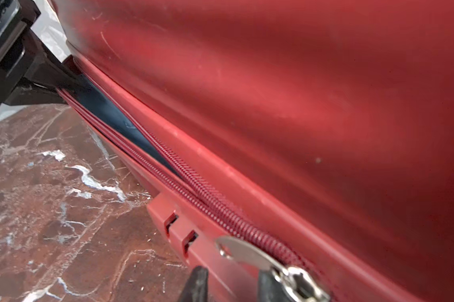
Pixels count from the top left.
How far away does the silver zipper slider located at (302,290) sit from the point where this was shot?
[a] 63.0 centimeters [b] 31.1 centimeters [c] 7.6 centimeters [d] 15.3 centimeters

c

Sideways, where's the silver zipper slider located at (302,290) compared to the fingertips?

1.9 centimeters to the right

